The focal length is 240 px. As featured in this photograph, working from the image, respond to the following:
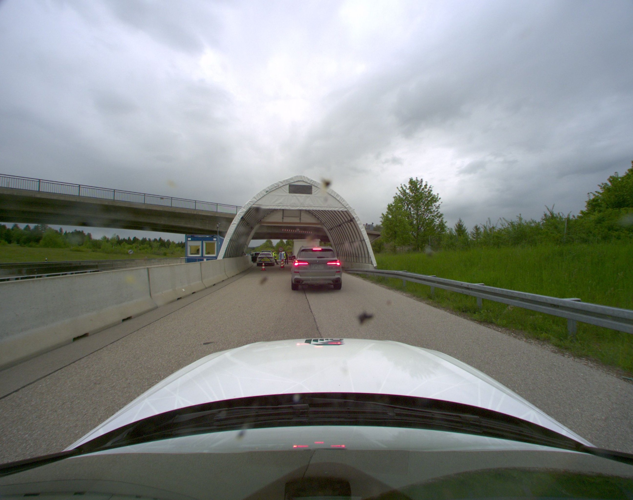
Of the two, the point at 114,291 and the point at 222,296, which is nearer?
the point at 114,291

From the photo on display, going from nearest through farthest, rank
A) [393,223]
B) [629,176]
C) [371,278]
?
[371,278]
[629,176]
[393,223]

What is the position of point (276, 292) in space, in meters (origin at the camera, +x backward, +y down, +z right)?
(-8.70, 1.60, -1.63)

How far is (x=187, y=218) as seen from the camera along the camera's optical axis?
98.0ft

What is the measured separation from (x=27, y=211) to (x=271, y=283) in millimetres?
28259

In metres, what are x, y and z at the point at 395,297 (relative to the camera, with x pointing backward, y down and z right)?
(-7.81, 1.59, 2.45)

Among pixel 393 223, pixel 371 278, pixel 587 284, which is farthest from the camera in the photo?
pixel 393 223

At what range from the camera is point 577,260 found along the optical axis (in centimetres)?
707

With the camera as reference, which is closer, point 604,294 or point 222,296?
point 604,294

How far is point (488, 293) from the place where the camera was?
5.31 metres

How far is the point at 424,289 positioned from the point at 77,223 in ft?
140

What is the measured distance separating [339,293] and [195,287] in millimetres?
5616

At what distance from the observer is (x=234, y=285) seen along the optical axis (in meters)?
11.0

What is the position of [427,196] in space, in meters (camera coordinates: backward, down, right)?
(-31.39, -6.85, 14.07)

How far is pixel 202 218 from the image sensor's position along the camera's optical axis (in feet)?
101

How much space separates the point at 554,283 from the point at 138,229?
4411cm

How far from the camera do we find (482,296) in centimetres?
549

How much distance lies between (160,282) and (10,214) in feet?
109

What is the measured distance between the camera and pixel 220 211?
30.5 meters

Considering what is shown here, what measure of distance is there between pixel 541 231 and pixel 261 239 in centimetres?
4137

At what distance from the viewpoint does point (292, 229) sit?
38.8 meters

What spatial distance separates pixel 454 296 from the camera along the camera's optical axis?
24.5 ft
